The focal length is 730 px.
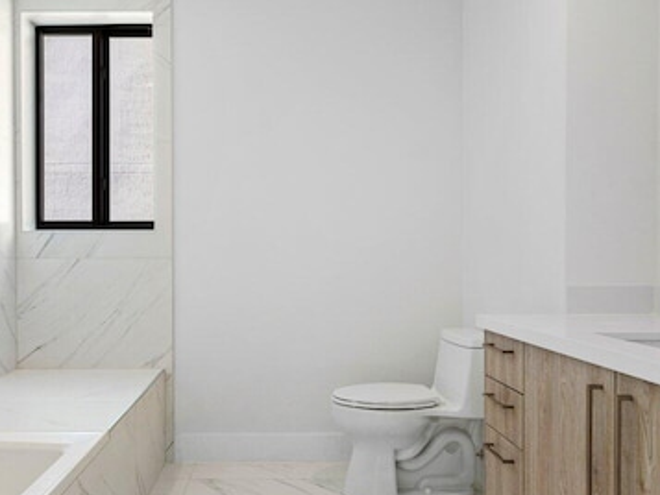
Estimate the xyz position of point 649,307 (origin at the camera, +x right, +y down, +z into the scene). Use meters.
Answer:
(1.01, 0.19, 2.38)

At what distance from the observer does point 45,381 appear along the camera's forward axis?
3077 mm

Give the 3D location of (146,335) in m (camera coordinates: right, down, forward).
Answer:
(-0.88, 0.42, 3.44)

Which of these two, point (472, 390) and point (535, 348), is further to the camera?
point (472, 390)

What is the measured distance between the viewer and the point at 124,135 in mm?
3660

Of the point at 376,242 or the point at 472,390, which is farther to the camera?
the point at 376,242

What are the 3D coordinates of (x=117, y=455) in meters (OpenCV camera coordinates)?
(-0.72, 0.70, 2.39)

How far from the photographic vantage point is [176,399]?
3.45 m

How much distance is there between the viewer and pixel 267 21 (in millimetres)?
3510

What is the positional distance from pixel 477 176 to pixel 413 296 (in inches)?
25.4

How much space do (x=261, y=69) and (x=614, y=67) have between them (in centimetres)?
168

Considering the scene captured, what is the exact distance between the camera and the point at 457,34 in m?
3.57

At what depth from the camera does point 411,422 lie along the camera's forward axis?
2901 millimetres

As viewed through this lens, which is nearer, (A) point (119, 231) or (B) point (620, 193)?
(B) point (620, 193)

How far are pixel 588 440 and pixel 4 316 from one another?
8.69ft

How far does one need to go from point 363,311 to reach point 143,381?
108 centimetres

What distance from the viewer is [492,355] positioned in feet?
7.33

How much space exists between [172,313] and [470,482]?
5.07 ft

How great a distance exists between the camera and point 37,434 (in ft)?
6.92

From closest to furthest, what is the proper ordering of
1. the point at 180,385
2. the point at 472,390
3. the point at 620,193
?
1. the point at 620,193
2. the point at 472,390
3. the point at 180,385

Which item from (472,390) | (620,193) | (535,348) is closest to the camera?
(535,348)

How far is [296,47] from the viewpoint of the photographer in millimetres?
3521

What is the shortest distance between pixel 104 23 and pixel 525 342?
2.74 metres
